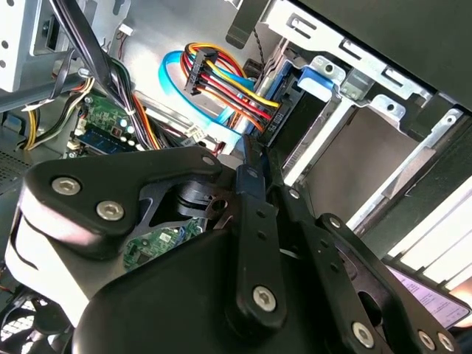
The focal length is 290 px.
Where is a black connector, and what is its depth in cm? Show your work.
Location: (205, 54)
Edge pixels: (191, 94), (209, 48)
Size in the image = √((209 − 191)² + (94 − 48)²) = 49 px
True size ≈ 2.6 cm
Depth = focal length × true size ÷ size in the image = 290 × 2.6 ÷ 49 = 15.4 cm
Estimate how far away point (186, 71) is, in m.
0.16
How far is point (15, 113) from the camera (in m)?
0.33
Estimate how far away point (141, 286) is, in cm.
6.3
